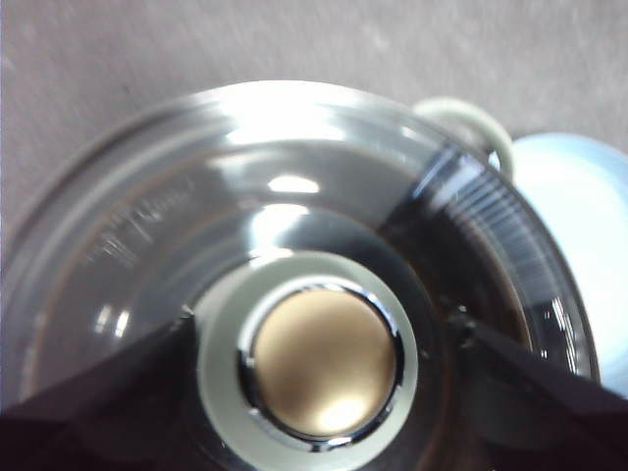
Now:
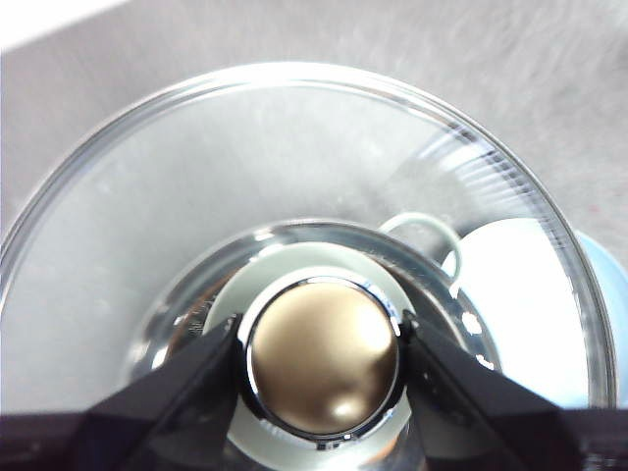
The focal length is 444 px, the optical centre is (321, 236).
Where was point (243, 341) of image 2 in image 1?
moved
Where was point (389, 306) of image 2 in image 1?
moved
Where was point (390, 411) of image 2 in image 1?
moved
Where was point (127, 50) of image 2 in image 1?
out of view
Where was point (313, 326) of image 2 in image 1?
moved
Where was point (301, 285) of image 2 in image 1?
moved
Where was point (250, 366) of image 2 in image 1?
moved
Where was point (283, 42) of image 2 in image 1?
out of view
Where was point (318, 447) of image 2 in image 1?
moved
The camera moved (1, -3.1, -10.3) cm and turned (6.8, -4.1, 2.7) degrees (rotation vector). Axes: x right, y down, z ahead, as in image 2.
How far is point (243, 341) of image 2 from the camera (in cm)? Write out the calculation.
In image 1: it moved, so can't triangulate
Estimated depth ≈ 11.5 cm
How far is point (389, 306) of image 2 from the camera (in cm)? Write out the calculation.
In image 1: it moved, so can't triangulate
Estimated depth ≈ 11.5 cm
